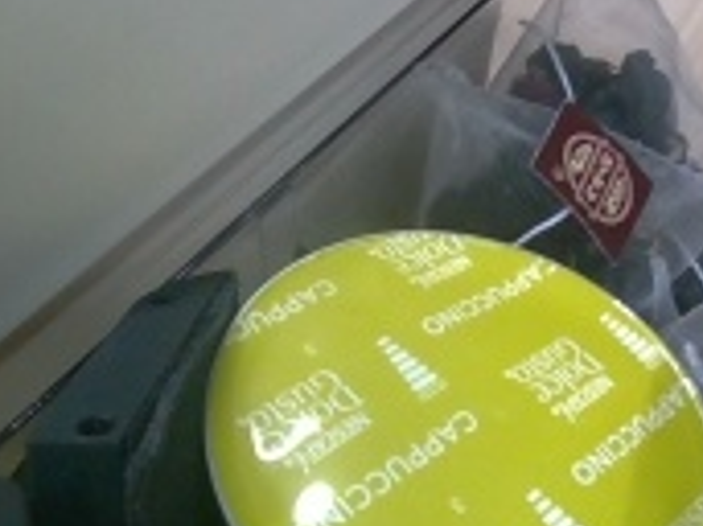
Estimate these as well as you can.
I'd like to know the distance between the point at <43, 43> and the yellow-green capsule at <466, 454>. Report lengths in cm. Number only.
5.4
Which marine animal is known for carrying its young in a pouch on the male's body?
The seahorse.
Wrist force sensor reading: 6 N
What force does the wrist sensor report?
The wrist sensor reports a force of 6 N.
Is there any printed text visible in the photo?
Yes, there is.
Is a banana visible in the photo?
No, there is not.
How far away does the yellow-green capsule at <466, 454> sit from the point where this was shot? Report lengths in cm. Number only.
7.8
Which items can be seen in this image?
A coffee capsule with a printed lid, mesh tea bags with a dark red tag, and a dark gripper finger are in view.
